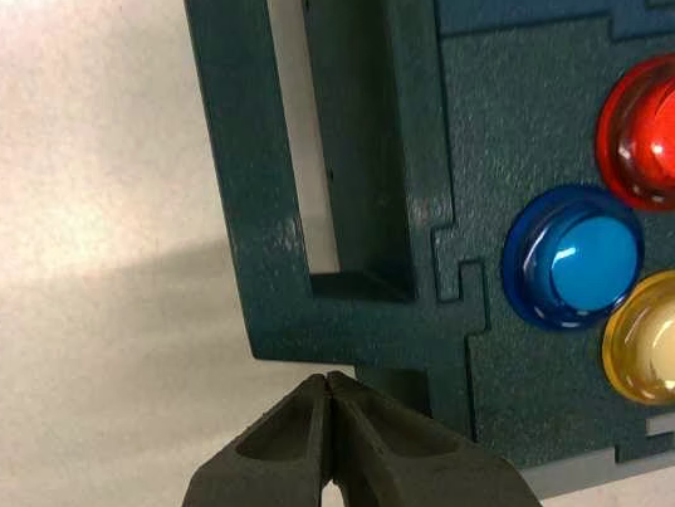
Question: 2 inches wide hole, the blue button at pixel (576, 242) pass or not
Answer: yes

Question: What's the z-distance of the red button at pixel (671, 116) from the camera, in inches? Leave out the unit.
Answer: 4.4

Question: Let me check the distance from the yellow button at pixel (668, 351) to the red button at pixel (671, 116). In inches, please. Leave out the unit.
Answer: 2.1

